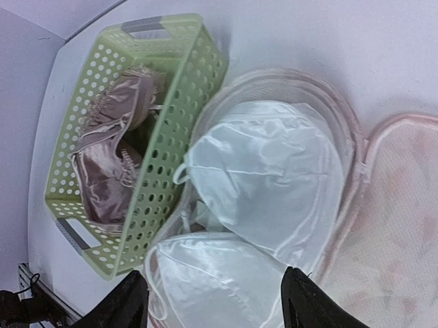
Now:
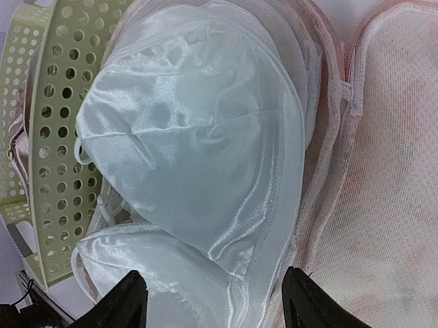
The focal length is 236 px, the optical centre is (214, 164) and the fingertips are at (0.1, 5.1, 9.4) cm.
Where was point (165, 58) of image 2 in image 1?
[264, 129]
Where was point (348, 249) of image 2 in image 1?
[352, 259]
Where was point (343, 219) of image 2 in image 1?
[351, 240]
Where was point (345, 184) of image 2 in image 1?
[355, 220]
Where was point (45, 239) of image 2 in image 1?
[127, 236]
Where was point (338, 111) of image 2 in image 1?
[358, 180]
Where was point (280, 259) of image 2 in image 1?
[316, 259]
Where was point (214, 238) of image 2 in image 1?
[279, 244]
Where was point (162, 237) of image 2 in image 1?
[238, 242]
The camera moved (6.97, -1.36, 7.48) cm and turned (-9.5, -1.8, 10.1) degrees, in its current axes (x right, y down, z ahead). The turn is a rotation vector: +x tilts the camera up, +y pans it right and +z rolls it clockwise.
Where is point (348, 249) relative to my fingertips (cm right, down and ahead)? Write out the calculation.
In image 1: (352, 259)
Lens distortion: too large to triangulate
Estimated depth ≈ 10.8 cm
Right of the camera ≈ 7.3 cm
Down from the camera ≈ 4.6 cm
Offset = (right, down, depth) - fingertips = (7.3, 4.6, 10.8) - (0.1, 5.1, 9.4) = (7.2, -0.5, 1.4) cm
Between the fingers? no
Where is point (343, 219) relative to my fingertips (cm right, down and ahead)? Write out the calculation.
In image 1: (351, 240)
Lens distortion: too large to triangulate
Estimated depth ≈ 10.9 cm
Right of the camera ≈ 6.8 cm
Down from the camera ≈ 2.9 cm
Offset = (right, down, depth) - fingertips = (6.8, 2.9, 10.9) - (0.1, 5.1, 9.4) = (6.7, -2.2, 1.5) cm
Between the fingers? no
